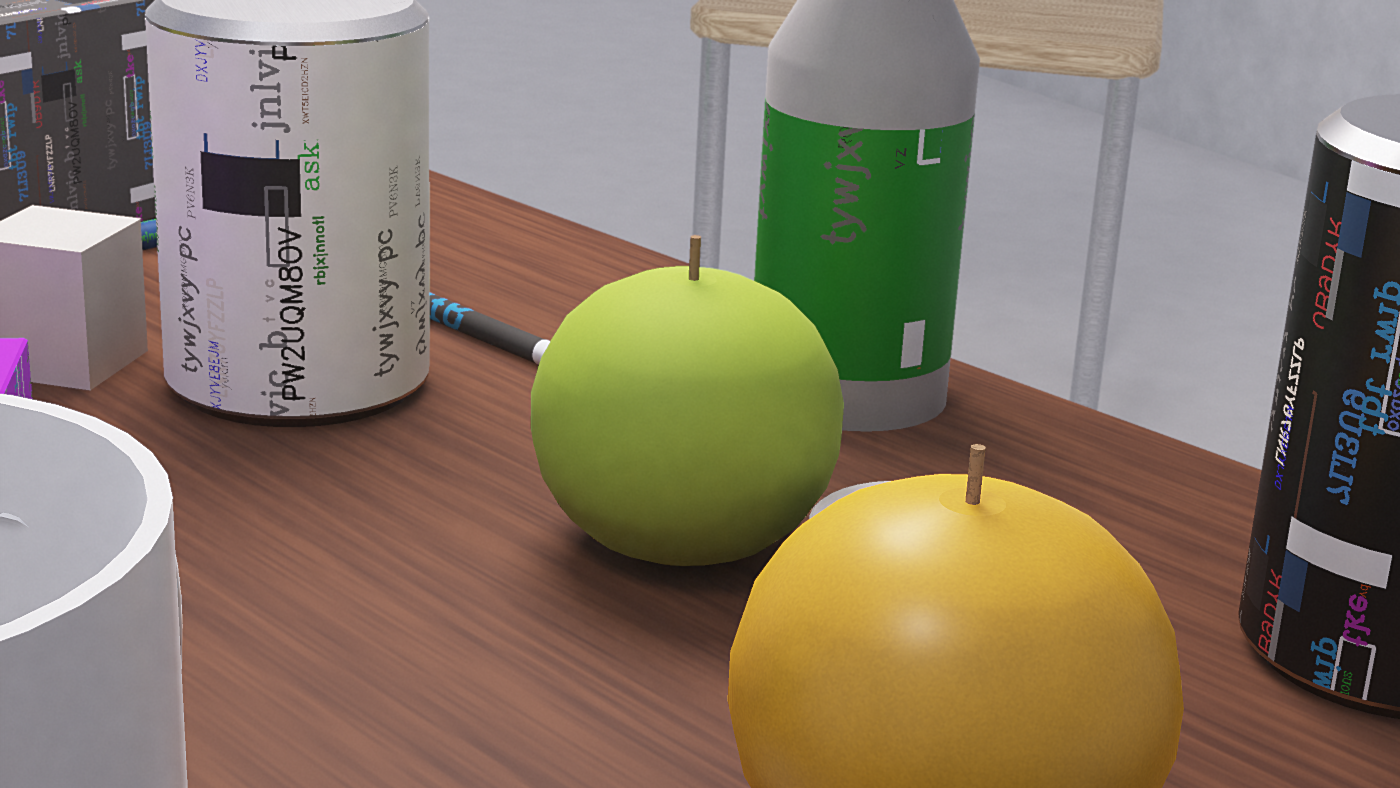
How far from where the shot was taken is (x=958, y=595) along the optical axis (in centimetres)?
33.1

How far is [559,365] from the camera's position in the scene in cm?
46.6

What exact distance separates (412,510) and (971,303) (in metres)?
2.124

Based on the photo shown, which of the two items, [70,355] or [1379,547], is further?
[70,355]

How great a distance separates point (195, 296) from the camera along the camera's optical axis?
21.37 inches

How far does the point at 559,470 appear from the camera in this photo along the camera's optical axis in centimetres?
46.6

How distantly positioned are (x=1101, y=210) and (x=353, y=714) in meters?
1.564

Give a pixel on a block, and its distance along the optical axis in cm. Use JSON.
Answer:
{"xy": [73, 293], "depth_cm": 56.2}

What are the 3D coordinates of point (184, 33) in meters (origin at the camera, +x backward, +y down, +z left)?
(-0.517, -0.091, 0.130)

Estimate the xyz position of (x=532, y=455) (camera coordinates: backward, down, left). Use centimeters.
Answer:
(-54.4, 1.6, 4.5)

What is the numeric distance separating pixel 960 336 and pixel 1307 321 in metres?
2.054

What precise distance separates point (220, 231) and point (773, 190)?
0.148 metres

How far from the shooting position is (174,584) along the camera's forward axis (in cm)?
25.7

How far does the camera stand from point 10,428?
11.13 inches

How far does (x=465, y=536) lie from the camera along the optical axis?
0.497 m

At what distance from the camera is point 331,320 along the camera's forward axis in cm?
54.2

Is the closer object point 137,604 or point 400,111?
point 137,604

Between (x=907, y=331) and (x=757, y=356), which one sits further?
(x=907, y=331)
